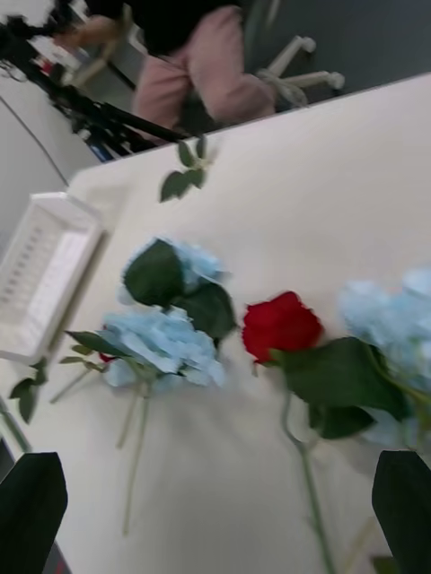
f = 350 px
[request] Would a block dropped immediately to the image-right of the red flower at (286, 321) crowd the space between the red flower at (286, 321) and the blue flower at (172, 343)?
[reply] No.
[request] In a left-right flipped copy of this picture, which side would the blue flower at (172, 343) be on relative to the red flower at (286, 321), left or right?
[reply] Right.
